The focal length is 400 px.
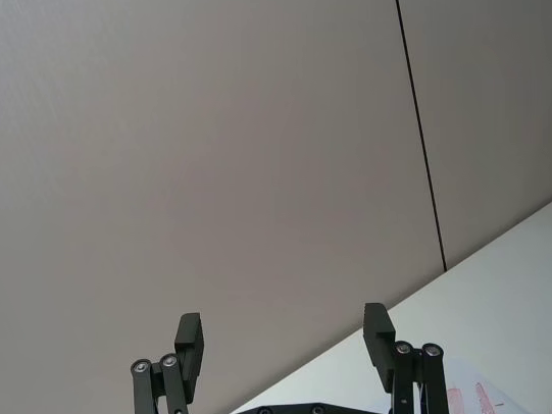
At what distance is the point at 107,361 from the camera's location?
0.347m

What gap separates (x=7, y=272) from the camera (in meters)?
0.300

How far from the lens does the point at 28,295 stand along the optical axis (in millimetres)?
310

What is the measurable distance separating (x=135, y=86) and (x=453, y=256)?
437 mm

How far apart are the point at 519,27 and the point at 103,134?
515 mm

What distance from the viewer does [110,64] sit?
304 millimetres

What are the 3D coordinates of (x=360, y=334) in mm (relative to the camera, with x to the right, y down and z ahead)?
(93, 141, 454)

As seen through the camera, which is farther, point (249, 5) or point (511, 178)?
point (511, 178)

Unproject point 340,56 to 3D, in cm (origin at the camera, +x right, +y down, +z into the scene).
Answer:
(6.4, -15.1, 39.8)

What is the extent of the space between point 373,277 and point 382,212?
77 mm

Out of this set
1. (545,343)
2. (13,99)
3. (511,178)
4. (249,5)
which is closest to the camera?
(13,99)

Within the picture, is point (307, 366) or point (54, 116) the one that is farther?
point (307, 366)

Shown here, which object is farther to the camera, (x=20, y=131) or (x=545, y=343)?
(x=545, y=343)

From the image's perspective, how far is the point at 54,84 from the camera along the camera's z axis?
0.290m

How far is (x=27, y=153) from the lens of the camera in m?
0.290

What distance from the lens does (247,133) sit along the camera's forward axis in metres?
0.368

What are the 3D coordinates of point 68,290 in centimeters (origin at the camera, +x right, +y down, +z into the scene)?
(-16.8, 6.8, 32.3)

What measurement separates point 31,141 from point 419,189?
403 mm

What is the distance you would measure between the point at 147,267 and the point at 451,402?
0.921 ft

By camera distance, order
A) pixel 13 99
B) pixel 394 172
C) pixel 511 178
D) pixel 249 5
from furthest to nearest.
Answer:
pixel 511 178 → pixel 394 172 → pixel 249 5 → pixel 13 99

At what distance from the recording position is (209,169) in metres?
0.358

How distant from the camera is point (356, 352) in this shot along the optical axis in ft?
1.412

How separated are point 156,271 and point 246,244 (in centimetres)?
8.7
